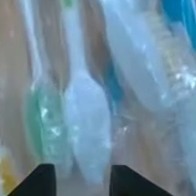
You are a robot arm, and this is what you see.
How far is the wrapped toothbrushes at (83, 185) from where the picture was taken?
0.136 m
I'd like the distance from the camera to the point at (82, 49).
0.141 m
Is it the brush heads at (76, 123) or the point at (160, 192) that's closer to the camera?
the point at (160, 192)
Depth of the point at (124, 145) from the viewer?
0.142 m
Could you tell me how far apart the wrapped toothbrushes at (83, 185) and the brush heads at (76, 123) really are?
0.021 m
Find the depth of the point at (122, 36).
0.142 m
